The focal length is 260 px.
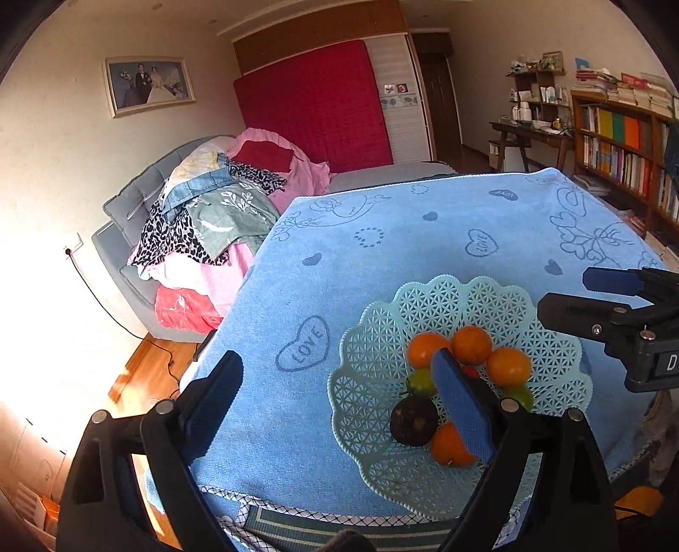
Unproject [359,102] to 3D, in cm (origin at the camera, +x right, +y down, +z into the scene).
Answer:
(26.5, -212.7, 260.0)

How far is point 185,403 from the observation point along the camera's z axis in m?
0.07

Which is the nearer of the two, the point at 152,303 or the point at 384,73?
the point at 152,303

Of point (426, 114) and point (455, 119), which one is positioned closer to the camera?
point (426, 114)

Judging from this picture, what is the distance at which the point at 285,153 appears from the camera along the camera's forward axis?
184.3 cm

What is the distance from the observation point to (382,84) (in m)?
2.66

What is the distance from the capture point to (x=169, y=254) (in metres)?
1.10

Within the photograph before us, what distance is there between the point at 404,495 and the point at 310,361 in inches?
6.77

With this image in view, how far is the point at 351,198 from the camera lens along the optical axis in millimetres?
606

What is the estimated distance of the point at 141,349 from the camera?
1417 mm

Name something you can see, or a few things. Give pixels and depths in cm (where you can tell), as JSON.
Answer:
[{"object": "red mattress", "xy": [314, 102], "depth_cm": 266.9}, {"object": "pale green lattice basket", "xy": [548, 340], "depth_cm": 17.9}, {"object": "bookshelf", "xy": [620, 145]}, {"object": "dark purple fruit", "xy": [414, 421], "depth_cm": 16.8}]

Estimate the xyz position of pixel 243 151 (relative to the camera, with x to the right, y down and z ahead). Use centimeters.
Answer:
(-70.2, -96.3, 170.3)

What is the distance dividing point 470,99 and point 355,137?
253.0cm

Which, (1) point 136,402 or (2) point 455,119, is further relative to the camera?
(2) point 455,119

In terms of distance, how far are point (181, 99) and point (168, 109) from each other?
24.2 centimetres

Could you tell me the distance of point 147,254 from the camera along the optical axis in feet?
3.89

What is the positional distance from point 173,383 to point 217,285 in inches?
27.90

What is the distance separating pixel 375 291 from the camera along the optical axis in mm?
331
